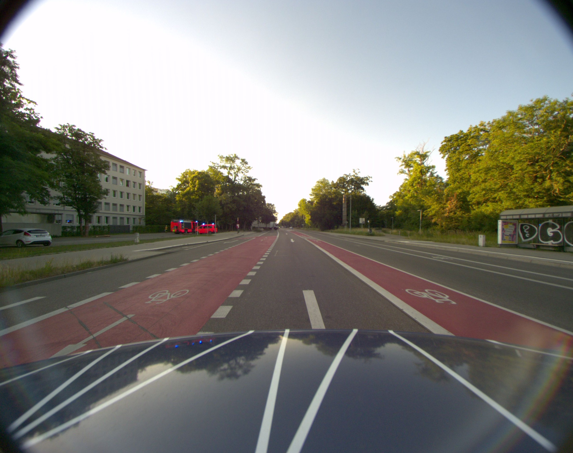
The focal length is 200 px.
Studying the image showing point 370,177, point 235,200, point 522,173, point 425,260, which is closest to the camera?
point 425,260

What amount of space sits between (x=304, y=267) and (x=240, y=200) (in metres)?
47.0

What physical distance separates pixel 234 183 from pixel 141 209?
2744 centimetres

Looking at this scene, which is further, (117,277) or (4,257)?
(4,257)

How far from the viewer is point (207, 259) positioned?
10.8 m

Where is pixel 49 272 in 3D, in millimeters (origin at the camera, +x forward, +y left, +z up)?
(6536, 7736, -1424)

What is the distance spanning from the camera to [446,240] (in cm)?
2074

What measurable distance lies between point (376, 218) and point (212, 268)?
61216mm

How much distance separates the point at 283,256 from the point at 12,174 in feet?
70.0

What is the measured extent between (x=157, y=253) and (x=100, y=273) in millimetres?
5163

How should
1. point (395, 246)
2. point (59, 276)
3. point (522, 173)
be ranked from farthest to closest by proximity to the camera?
point (522, 173), point (395, 246), point (59, 276)

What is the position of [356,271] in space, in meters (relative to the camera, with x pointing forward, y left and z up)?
(7.41, -2.55, -1.57)

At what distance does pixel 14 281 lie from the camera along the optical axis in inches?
229

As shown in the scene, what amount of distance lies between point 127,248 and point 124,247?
0.45 m

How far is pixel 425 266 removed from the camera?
28.3ft

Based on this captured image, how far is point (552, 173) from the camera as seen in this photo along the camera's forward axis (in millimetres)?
22351

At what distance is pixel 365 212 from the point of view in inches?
2360

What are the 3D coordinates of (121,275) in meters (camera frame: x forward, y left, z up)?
(7.62, 6.31, -1.75)

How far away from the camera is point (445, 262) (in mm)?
9992

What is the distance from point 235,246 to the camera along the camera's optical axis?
56.9 feet

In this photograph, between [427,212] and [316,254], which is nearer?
[316,254]

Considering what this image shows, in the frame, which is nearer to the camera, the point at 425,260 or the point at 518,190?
the point at 425,260

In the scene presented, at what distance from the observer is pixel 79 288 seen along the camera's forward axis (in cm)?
595
